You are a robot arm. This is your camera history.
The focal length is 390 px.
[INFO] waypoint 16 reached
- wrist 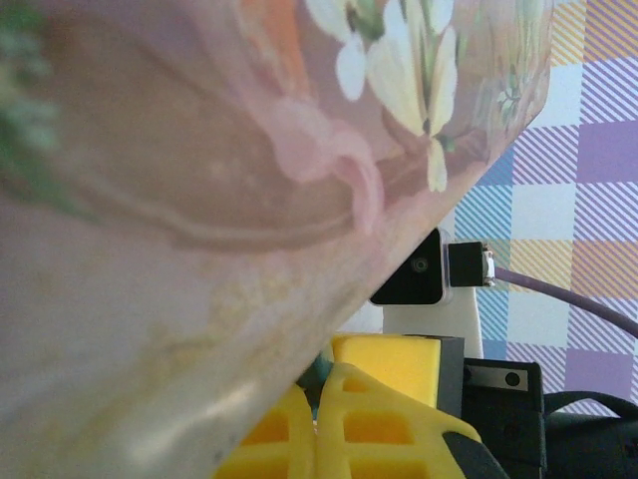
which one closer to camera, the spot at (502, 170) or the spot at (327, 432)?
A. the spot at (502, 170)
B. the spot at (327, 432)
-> B. the spot at (327, 432)
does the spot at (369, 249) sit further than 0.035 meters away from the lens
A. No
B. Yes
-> B. Yes
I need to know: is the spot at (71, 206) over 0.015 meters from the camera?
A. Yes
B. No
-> A. Yes
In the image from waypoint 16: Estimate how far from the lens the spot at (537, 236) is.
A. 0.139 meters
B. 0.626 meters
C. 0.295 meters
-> B. 0.626 meters
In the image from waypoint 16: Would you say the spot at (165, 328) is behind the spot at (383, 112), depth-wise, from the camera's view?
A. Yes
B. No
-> B. No
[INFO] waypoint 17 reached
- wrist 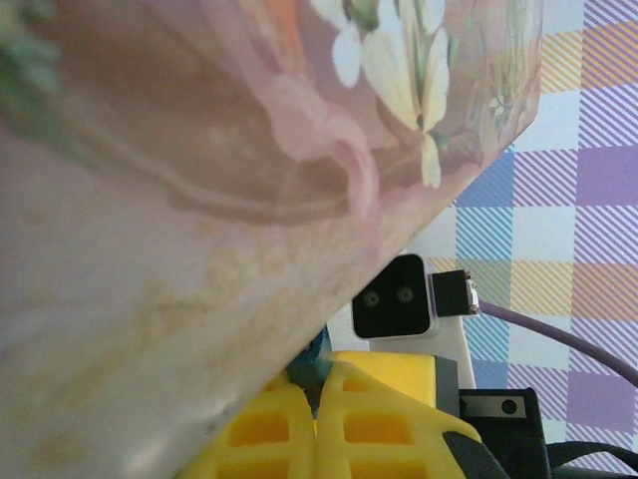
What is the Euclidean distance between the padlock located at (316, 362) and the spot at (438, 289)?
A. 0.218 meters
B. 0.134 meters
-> B. 0.134 meters
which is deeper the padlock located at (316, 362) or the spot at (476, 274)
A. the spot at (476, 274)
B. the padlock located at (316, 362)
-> A. the spot at (476, 274)
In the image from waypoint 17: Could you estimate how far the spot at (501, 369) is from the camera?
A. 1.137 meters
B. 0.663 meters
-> B. 0.663 meters
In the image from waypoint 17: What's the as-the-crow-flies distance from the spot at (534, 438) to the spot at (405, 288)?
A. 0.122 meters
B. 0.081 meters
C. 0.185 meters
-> B. 0.081 meters
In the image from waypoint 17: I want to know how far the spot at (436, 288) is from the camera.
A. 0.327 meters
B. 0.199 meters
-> B. 0.199 meters
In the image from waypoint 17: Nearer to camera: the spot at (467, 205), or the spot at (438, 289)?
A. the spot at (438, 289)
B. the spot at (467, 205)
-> A. the spot at (438, 289)
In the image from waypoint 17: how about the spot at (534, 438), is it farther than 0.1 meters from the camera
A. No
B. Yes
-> B. Yes
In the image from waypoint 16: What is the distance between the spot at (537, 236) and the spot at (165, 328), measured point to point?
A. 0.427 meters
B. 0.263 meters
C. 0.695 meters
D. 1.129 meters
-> C. 0.695 meters
